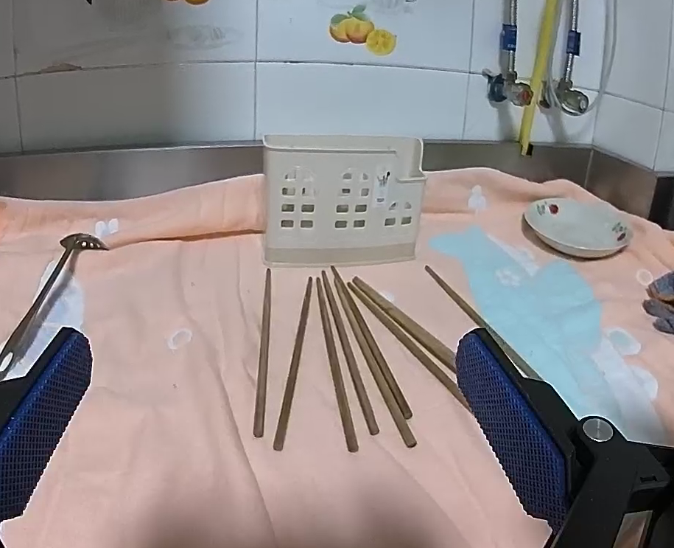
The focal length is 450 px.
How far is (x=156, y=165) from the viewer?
1.763ft

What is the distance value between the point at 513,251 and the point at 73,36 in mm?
660

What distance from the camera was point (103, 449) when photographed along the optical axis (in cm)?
27.1

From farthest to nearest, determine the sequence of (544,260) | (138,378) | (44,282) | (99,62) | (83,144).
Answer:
(544,260), (83,144), (99,62), (44,282), (138,378)

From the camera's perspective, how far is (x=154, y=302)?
43.3 cm

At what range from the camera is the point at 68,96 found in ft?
1.57

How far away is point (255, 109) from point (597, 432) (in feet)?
1.89

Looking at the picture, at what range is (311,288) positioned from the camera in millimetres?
493

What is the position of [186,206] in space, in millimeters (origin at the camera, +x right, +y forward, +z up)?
(-189, 547, 83)

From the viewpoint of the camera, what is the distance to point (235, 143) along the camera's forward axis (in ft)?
1.85

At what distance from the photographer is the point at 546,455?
74mm

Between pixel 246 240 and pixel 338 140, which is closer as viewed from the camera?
pixel 338 140

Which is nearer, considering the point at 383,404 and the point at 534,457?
the point at 534,457

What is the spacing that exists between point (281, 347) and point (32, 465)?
13.09 inches

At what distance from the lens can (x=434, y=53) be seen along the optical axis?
60.0 centimetres

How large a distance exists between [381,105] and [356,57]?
80 millimetres

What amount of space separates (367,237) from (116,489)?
38.6 centimetres

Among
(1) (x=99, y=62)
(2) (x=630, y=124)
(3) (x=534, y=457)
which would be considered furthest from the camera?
(2) (x=630, y=124)

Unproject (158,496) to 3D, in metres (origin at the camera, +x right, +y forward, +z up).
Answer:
(-0.107, 0.250, -0.147)

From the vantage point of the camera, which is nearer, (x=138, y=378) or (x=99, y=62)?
(x=138, y=378)

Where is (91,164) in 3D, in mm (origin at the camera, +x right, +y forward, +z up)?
(-314, 510, 134)

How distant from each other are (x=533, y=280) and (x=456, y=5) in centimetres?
40.5

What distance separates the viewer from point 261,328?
42.1 centimetres
